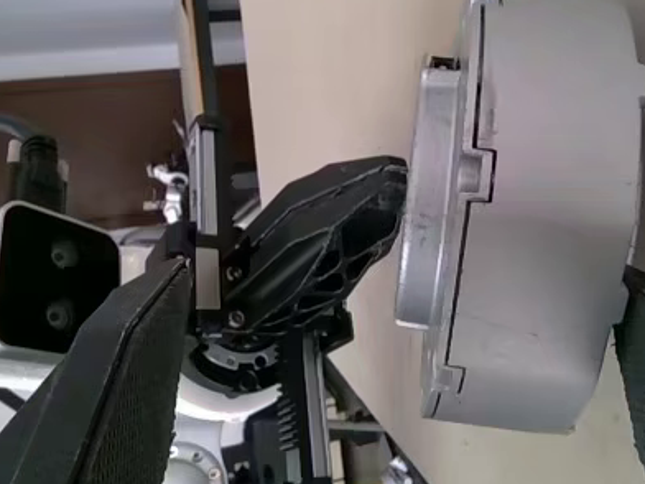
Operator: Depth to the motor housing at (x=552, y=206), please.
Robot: Roughly 9.2 cm.
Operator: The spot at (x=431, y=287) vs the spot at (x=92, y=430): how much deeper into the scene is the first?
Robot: Roughly 3.9 cm.
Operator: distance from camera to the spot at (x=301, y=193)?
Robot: Roughly 15.9 cm.
